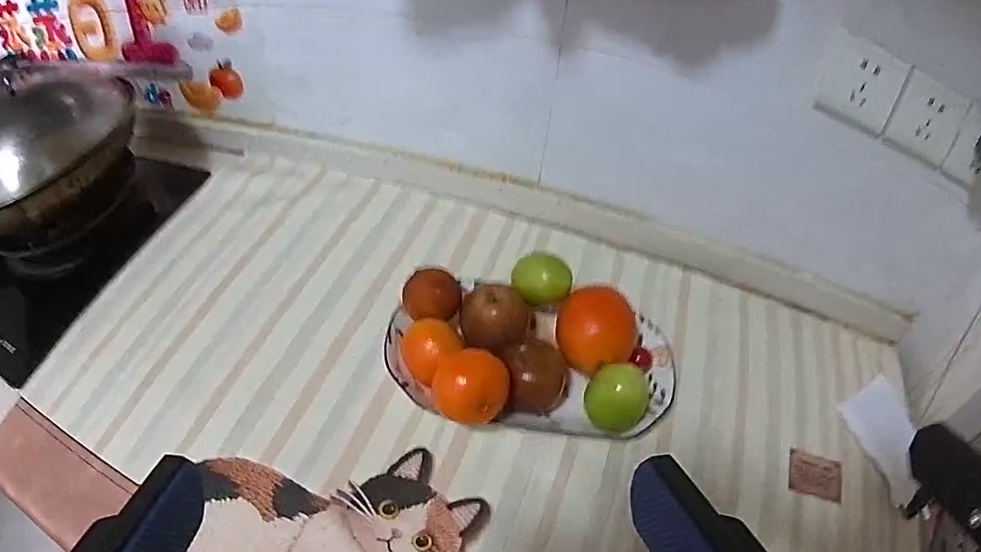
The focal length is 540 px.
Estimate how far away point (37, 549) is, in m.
1.022
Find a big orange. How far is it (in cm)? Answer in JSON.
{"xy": [597, 328], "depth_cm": 44.4}
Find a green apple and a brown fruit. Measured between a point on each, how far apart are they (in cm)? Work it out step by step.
Green apple: pixel (617, 395), depth: about 41.1 cm
Brown fruit: pixel (534, 364), depth: about 43.3 cm
Difference across the image: about 7.1 cm
Depth difference = 43.3 - 41.1 = 2.2 cm
Straight-line distance = sqrt(difference across the image^2 + depth difference^2) = sqrt(7.1^2 + 2.2^2) = 7.4 cm
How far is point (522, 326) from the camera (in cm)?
47.7
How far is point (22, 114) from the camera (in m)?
0.491
